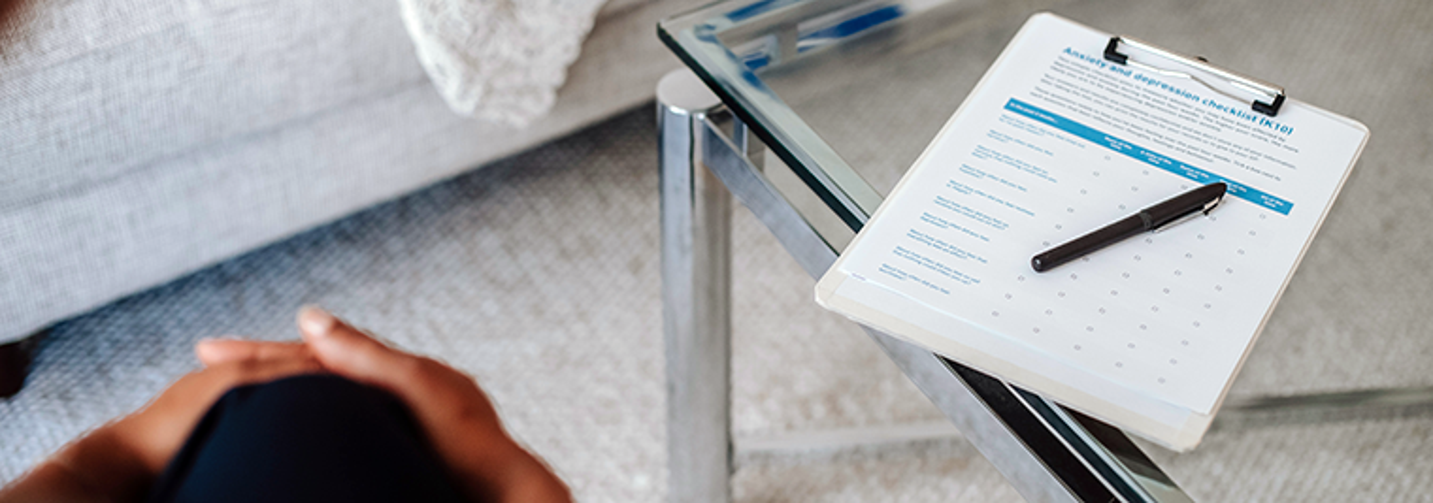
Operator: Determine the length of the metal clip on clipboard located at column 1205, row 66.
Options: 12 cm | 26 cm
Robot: 12 cm
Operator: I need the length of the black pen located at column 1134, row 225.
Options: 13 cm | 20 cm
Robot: 13 cm
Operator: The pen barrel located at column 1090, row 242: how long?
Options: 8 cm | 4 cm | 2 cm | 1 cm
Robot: 8 cm
